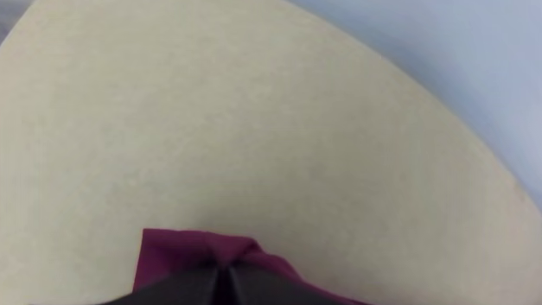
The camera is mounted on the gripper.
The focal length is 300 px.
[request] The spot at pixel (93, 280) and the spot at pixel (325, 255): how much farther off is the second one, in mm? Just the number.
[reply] 49
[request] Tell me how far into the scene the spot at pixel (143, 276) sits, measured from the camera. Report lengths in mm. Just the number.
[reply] 158
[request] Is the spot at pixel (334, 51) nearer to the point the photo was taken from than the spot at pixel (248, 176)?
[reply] no
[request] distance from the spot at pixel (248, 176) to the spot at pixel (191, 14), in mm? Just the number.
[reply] 138
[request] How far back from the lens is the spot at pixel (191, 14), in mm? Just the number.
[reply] 217
